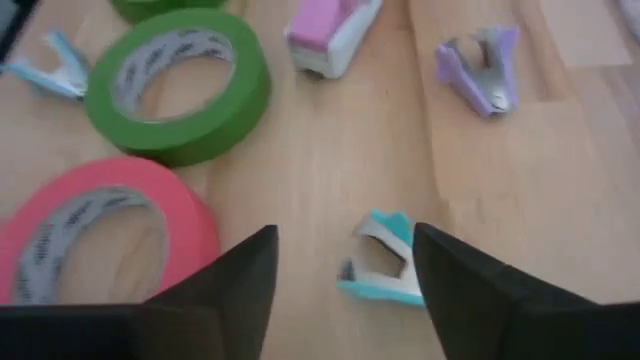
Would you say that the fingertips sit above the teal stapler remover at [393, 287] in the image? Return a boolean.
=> true
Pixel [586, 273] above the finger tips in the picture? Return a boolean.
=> false
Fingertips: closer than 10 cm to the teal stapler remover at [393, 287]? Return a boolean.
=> true
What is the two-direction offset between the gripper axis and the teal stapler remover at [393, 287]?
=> right 2.5 cm, down 4.4 cm
